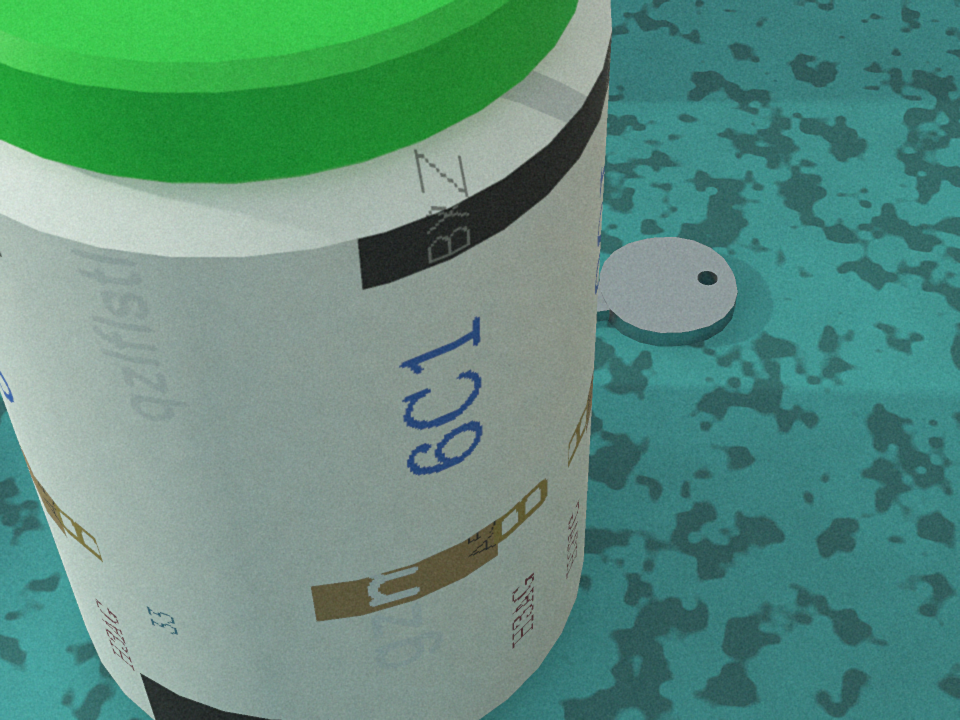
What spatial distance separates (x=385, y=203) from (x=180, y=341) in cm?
2.7

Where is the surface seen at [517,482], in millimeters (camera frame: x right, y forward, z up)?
(5, 206, -16)

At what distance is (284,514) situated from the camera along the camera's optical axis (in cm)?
18.9

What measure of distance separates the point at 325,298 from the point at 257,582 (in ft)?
0.17

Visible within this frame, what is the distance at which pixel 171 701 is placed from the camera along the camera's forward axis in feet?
0.76

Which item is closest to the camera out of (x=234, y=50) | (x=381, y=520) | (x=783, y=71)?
(x=234, y=50)

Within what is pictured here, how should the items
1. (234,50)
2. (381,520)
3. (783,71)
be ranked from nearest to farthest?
(234,50) → (381,520) → (783,71)

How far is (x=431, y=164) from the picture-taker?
0.16 m

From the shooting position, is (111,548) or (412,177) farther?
(111,548)

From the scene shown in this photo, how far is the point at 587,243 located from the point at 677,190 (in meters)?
0.14

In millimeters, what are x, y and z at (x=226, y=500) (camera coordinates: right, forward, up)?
(-30, 188, -17)

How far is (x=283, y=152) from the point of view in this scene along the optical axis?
15.3cm

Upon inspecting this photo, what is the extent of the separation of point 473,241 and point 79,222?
4.1 centimetres

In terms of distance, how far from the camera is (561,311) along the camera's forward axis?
0.633 ft

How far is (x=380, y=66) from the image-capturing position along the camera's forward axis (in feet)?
0.49

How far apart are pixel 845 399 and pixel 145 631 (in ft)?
0.45

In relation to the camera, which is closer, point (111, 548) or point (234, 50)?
point (234, 50)

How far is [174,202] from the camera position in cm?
15.8

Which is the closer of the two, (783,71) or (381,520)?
(381,520)

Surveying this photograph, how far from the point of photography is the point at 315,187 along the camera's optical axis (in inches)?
6.24

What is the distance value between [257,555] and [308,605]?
0.48 inches

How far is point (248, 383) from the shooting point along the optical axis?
17.2cm

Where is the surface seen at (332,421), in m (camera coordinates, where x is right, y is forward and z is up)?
(-0.017, 0.178, -0.007)
